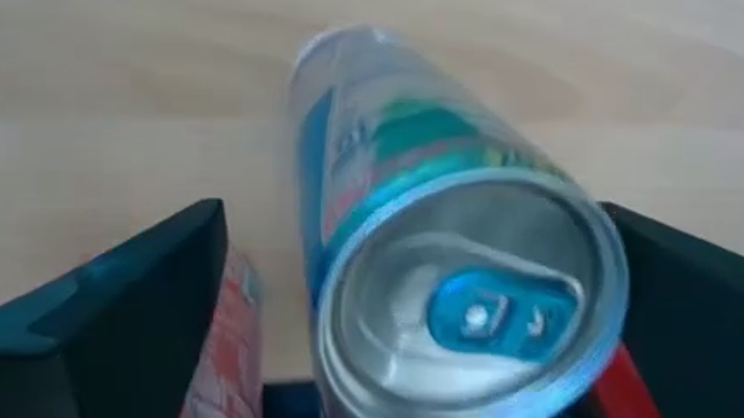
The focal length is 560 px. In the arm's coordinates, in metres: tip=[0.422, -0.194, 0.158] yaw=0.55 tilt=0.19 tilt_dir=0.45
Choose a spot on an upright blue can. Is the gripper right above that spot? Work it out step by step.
Upright blue can: pixel (448, 250)
Where the gripper would land: (408, 224)
Offset right in the image ≈ 0.000 m
Offset up in the image ≈ 0.009 m, after correcting for the viewing angle (in raw pixels, the point is below the landing spot)
Image right, in the arm's axes = (cos(yaw), sin(yaw)) = (cos(0.55), sin(0.55)) = (0.853, 0.523)
Image up, in the arm's axes = (-sin(yaw), cos(yaw)) = (-0.523, 0.853)
Move = offset right × image right + offset up × image up = 0.000 × (0.853, 0.523) + 0.009 × (-0.523, 0.853) = (-0.005, 0.008) m
New position = tip + move = (0.422, -0.194) + (-0.005, 0.008) = (0.417, -0.186) m
Distance to move = √((-0.005)² + 0.008²) = 0.009 m
Lined up (within 0.02 m)? 0.009 < 0.02, so yes
